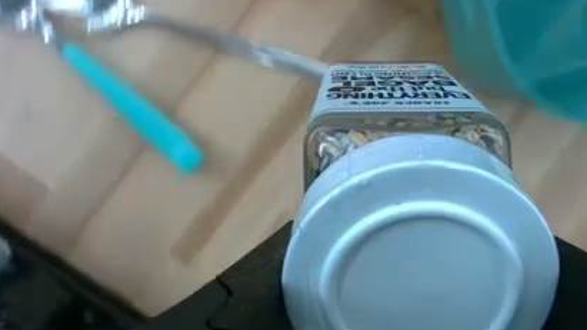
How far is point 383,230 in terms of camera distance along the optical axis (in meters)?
0.075

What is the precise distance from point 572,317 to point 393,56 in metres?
0.264

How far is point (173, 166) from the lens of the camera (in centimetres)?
32.6

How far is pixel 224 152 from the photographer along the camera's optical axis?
0.323m

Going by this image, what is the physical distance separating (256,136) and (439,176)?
0.254 metres

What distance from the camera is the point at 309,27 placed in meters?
0.311

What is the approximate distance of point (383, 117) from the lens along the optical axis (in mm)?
98

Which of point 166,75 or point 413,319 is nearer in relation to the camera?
point 413,319

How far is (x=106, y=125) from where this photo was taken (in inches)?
12.86

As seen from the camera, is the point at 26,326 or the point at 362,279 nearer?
the point at 362,279

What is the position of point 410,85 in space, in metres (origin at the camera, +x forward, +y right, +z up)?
(0.121, 0.032, 0.022)

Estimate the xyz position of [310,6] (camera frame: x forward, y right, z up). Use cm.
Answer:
(31.0, 1.2, 10.7)

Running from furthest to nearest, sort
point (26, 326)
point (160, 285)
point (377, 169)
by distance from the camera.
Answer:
point (160, 285), point (26, 326), point (377, 169)

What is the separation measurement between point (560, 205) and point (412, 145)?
11.44 inches

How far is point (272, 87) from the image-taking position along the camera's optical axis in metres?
0.317

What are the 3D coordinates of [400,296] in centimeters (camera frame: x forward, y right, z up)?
(7.7, 1.8, -2.2)

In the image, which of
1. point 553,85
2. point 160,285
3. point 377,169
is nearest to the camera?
point 377,169

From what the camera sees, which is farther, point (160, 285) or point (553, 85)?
point (160, 285)

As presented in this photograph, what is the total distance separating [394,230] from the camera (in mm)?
74

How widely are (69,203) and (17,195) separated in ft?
0.111

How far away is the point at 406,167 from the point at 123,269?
30.2 centimetres

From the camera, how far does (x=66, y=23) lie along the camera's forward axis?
32.1 cm

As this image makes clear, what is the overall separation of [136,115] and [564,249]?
28.1 cm
